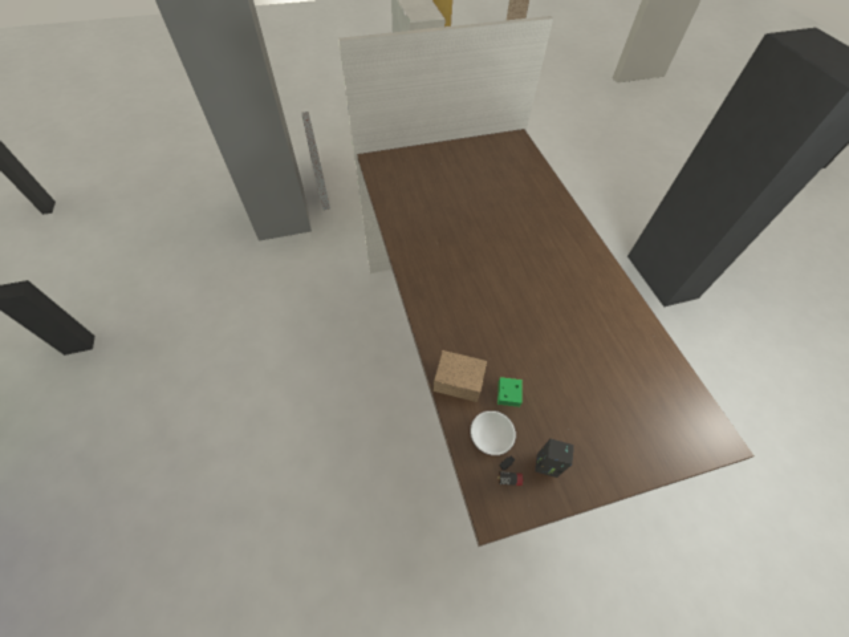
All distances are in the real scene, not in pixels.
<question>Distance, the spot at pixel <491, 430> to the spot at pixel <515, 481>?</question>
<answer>12.7 centimeters</answer>
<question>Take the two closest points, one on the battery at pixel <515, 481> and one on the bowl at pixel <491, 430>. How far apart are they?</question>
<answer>3.6 centimeters</answer>
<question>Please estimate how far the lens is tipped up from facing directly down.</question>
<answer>34°</answer>
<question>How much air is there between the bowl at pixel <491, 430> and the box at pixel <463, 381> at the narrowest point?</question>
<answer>3.8 centimeters</answer>
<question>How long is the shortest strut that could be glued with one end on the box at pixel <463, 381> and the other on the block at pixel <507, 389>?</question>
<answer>4.1 centimeters</answer>
